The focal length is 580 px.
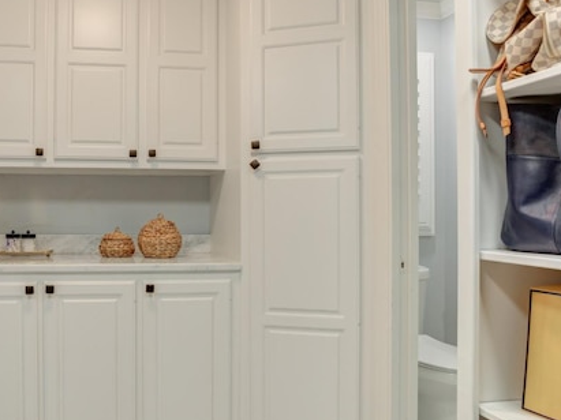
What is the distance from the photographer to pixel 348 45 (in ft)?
8.13

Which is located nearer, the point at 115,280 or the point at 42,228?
the point at 115,280

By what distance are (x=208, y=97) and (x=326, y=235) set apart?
98cm

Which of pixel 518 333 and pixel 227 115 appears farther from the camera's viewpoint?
pixel 227 115

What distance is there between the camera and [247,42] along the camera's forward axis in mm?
2581

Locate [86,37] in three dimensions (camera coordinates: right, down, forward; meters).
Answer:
(-0.95, -0.84, 2.78)

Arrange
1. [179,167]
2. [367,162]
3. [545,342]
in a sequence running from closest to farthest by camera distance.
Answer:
1. [545,342]
2. [367,162]
3. [179,167]

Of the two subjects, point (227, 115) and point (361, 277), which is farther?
point (227, 115)

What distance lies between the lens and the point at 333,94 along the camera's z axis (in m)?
2.49

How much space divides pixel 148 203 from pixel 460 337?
2207 mm

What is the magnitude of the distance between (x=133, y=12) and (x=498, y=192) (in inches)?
85.2

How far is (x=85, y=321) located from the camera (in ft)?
8.26

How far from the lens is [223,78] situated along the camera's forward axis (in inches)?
116

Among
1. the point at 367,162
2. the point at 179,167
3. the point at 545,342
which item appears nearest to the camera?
the point at 545,342

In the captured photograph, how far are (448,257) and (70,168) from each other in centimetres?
212

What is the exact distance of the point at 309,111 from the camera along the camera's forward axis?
2.51m

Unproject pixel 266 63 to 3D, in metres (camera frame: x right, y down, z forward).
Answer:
(-0.06, -0.64, 2.56)

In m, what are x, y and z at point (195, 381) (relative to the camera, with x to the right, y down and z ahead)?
(-0.38, 0.77, 2.61)

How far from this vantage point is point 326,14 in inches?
98.3

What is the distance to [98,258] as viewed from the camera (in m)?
2.88

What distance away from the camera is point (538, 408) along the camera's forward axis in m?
1.23

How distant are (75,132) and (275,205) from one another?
3.49 feet

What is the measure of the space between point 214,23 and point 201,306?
141cm
